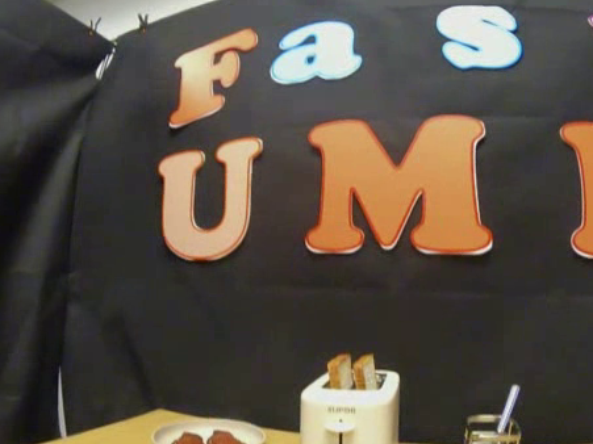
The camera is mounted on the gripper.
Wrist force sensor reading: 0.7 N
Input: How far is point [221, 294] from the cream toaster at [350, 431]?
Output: 19.2 inches.
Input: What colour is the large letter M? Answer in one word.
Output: Orange
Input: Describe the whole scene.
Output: A black cloth backdrop with large orange and pale blue letters on it fills most of the view. In front of it, along the bottom, is a light brown surface with a white toaster holding two slices of bread. There is also a plate with reddish-brown items on it and a clear glass with something sticking out of it.
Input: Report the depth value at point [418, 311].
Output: 27.1 inches.
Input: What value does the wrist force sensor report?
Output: The wrist force sensor reports 0.7 N.
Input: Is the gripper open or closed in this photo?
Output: Can't tell, no gripper is visible
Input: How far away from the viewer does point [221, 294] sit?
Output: 33.6 inches.
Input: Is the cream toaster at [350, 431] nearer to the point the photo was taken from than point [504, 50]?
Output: Yes.
